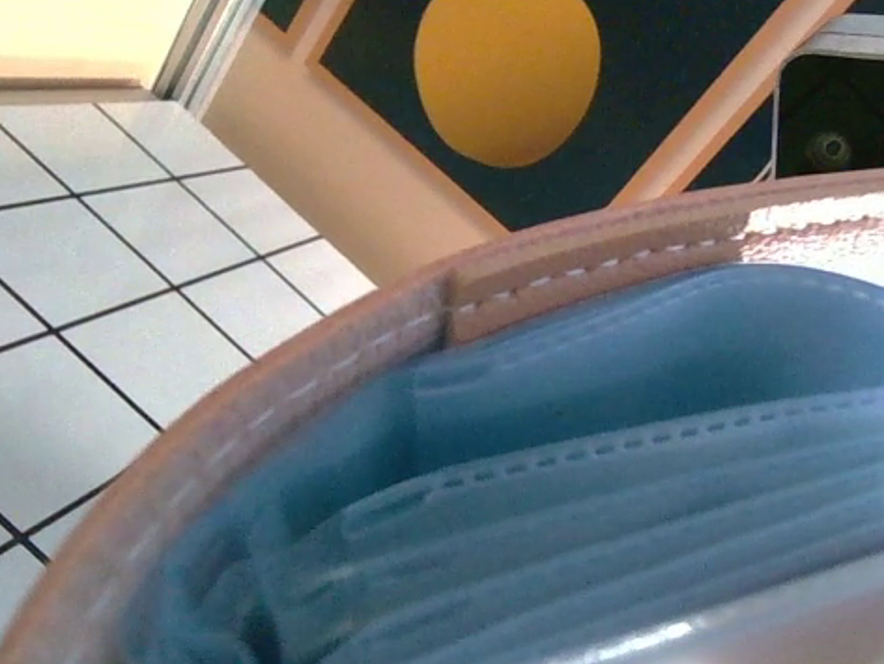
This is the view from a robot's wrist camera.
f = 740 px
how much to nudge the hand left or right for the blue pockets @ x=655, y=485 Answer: 0.3 inches right
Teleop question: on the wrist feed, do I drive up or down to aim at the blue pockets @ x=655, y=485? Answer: up
